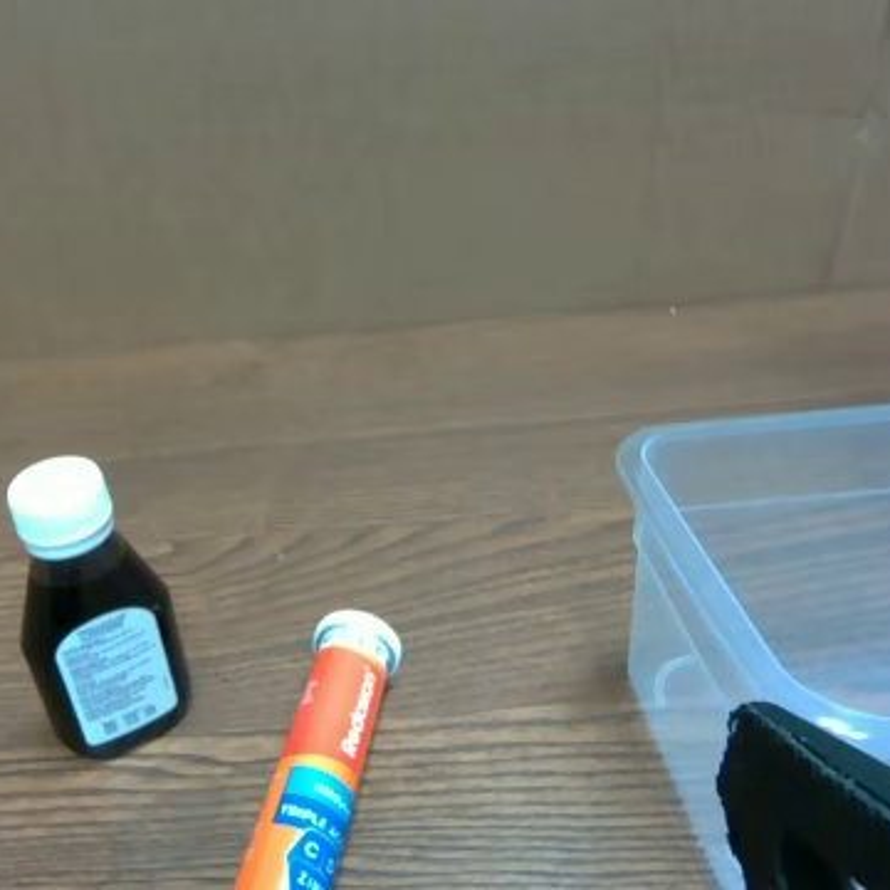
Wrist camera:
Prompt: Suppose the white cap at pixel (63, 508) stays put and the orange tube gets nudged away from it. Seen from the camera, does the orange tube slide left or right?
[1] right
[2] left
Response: [1] right

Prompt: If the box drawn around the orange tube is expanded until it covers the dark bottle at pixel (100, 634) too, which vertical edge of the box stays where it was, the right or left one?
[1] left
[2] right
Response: [2] right

